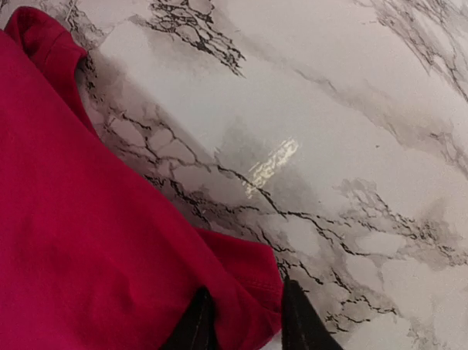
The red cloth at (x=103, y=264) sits 0.055 metres from the gripper's fingertips.
